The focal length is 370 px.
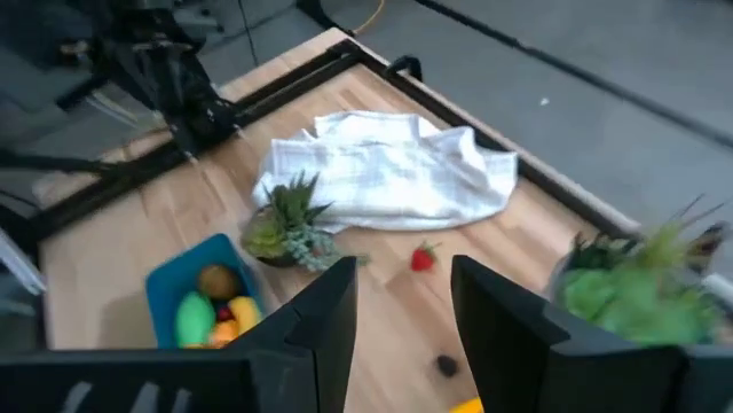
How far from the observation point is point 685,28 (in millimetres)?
2040

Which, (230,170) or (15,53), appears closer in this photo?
(230,170)

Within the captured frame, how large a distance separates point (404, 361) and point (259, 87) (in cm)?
67.3

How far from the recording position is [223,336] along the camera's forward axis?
1.551 feet

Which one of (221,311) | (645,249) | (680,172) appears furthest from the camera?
(680,172)

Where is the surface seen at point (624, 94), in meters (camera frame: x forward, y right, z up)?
(1.831, 1.246, 0.561)

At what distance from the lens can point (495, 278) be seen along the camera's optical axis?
88 millimetres

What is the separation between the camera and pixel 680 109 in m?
1.712

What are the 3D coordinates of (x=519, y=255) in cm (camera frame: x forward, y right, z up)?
(51.1, 20.0, -6.6)

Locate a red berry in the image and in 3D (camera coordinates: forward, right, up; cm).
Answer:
[423,258], at (50.6, 6.6, -7.0)

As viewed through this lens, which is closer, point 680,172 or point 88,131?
point 680,172

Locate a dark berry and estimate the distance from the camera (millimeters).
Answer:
[444, 366], 443 millimeters

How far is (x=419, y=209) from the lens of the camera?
554 mm

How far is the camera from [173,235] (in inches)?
25.29

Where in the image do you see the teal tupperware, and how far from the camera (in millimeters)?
(172, 275), 530 millimeters

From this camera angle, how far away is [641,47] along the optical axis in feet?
6.606

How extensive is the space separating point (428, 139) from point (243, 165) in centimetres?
35.8

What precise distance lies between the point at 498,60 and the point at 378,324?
6.819 ft

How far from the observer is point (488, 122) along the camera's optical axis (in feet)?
6.157

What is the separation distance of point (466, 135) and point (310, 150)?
10.66 inches
